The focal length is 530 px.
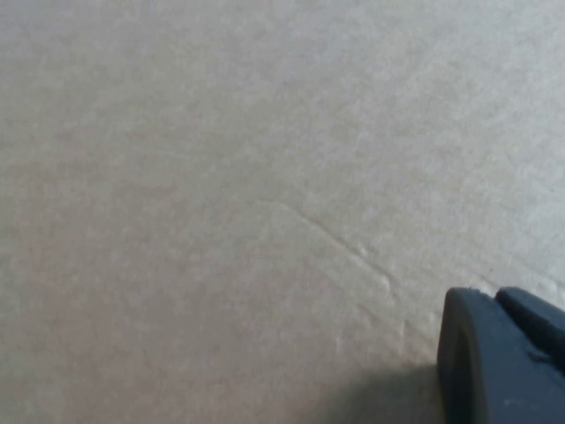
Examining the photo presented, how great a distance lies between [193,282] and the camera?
14.4 cm

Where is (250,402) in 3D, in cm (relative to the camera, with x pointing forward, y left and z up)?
(12.6, 0.6, -4.3)

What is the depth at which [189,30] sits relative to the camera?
0.705 feet

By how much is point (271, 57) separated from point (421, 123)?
0.206 ft

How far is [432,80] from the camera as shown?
200mm

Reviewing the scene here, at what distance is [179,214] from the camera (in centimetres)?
15.8

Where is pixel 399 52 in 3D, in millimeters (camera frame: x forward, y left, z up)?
(210, -48, 65)

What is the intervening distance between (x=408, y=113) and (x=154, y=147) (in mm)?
88

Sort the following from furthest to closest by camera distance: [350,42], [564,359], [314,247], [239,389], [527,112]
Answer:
[350,42] → [527,112] → [314,247] → [239,389] → [564,359]

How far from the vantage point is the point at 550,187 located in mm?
169

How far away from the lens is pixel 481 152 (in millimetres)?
178

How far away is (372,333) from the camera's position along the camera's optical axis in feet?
0.449

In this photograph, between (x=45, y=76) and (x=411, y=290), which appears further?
(x=45, y=76)

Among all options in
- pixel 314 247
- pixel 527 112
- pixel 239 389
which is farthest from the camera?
pixel 527 112

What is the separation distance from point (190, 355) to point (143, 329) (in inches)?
0.55

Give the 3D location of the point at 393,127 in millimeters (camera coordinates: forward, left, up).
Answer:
(184, -40, 31)

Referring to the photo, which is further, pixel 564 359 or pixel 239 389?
pixel 239 389

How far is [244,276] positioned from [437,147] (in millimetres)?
81

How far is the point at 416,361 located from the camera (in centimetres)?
13.3

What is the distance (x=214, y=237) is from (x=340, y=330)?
45 mm

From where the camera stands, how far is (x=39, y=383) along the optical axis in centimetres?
12.7

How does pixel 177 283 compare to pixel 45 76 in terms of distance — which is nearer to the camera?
pixel 177 283

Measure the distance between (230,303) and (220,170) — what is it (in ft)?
0.157
